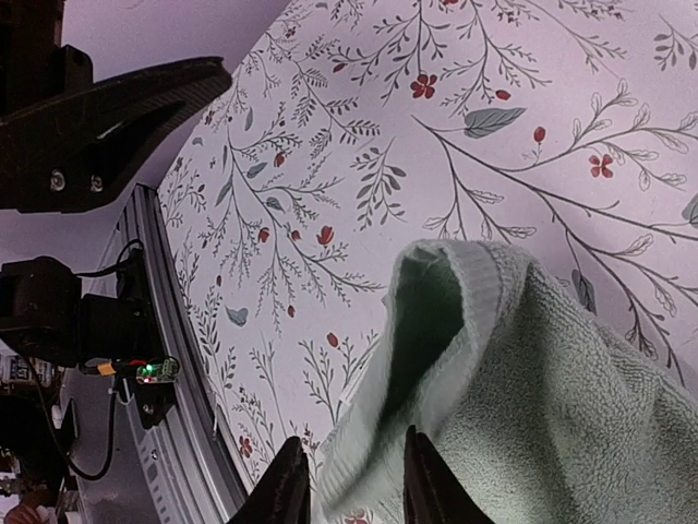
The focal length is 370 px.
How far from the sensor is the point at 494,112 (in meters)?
0.166

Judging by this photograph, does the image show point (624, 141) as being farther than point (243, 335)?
No

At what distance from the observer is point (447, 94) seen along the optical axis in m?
0.184

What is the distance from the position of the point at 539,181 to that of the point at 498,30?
0.324 feet

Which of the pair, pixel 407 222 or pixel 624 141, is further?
pixel 407 222

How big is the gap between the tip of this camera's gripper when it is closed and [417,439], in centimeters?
1.8

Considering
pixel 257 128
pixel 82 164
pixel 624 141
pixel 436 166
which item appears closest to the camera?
pixel 82 164

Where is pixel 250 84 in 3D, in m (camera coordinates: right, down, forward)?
(-0.095, -0.165, 0.316)

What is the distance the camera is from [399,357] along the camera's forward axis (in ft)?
0.360

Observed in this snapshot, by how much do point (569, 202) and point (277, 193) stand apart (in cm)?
18.4

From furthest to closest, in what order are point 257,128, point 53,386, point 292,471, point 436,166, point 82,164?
point 53,386 > point 257,128 > point 436,166 > point 82,164 > point 292,471

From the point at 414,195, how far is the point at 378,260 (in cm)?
3.7

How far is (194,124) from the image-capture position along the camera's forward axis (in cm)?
39.4

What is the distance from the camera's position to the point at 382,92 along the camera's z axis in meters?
0.213

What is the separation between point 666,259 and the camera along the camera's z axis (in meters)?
0.108

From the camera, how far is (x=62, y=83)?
0.103 m

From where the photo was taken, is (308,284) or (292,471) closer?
(292,471)

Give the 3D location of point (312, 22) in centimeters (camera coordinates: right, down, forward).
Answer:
(-3.4, -20.9, 28.2)

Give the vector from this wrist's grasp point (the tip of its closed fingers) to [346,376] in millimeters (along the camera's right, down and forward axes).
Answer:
(-4, 8, 93)

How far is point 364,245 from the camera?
7.76 inches

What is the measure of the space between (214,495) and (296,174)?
0.245m

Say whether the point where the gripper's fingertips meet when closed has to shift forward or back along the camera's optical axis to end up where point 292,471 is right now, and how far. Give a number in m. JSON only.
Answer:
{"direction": "back", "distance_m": 0.018}

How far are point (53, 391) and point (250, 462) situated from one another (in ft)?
2.383

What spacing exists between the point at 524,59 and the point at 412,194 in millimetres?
95

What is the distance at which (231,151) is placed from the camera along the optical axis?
304mm

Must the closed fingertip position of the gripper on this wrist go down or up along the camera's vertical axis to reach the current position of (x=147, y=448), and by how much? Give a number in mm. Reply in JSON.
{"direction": "down", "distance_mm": 134}

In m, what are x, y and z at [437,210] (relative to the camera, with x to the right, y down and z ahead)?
(0.042, -0.024, 0.175)
